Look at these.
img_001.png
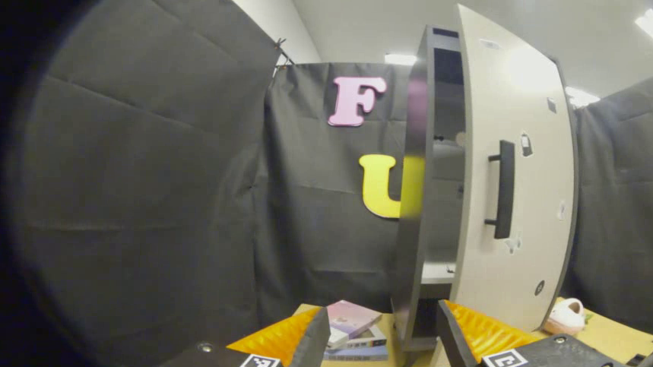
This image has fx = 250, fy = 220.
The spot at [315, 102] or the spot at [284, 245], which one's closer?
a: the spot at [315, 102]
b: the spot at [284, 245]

b

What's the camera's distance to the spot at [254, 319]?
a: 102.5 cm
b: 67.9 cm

a

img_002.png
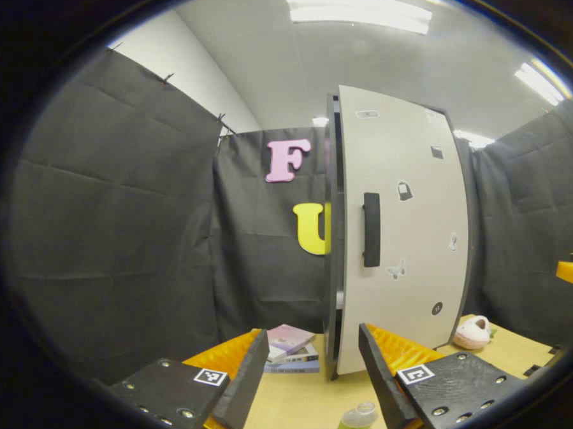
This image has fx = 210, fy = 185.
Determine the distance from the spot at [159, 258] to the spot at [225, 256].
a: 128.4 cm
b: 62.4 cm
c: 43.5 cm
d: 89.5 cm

c

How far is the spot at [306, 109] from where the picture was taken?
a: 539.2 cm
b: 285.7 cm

b

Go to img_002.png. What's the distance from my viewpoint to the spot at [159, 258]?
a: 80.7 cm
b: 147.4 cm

a

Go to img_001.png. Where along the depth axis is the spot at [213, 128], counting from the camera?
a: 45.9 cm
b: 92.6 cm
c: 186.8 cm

b

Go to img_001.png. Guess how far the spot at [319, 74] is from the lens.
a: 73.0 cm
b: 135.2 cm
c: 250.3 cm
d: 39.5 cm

b

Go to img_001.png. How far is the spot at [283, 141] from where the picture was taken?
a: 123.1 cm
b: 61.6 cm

a

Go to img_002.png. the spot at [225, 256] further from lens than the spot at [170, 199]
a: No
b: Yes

b

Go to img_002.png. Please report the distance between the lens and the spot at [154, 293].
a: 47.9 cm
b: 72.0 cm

b

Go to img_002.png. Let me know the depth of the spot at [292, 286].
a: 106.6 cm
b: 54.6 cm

a

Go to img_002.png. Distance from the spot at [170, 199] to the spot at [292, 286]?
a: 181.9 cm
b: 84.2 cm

b

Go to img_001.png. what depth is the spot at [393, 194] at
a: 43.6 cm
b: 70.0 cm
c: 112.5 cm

c

